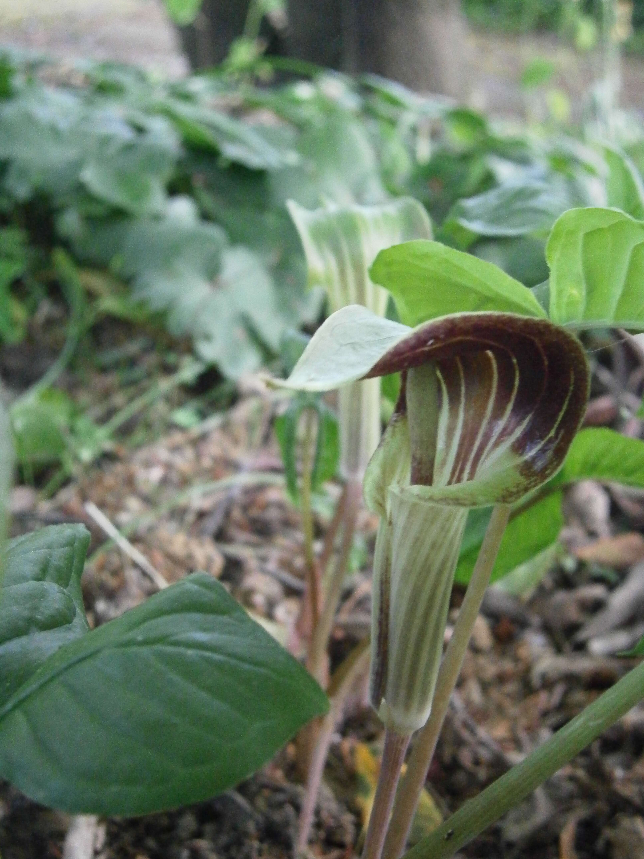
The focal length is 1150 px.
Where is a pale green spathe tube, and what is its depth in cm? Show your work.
Location: (351, 284)
Opposite edges: (356, 207), (356, 478)
Apparent span = 478 - 207 = 271 px
True span ~ 9.1 cm
Depth = focal length * true span / apparent span = 1150 * 9.1 / 271 = 38.6 cm
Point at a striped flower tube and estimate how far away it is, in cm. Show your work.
Location: (445, 460)
Opposite edges: (386, 725), (479, 313)
Apparent span = sqrt((479 - 386)**2 + (725 - 313)**2) = 422 px
True span ~ 10.5 cm
Depth = focal length * true span / apparent span = 1150 * 10.5 / 422 = 28.6 cm
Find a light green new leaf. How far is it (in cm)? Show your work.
Location: (446, 283)
Opposite edges: (371, 268), (537, 302)
Apparent span = sqrt((537 - 371)**2 + (302 - 268)**2) = 169 px
True span ~ 4.3 cm
Depth = focal length * true span / apparent span = 1150 * 4.3 / 169 = 29.3 cm
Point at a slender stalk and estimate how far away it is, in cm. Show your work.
Location: (308, 514)
Opposite edges: (306, 409), (313, 625)
Apparent span = sqrt((313 - 306)**2 + (625 - 409)**2) = 216 px
True span ~ 8.1 cm
Depth = focal length * true span / apparent span = 1150 * 8.1 / 216 = 43.1 cm
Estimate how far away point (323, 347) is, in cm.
25.0
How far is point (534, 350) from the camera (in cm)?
27.2
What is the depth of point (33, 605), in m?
0.299
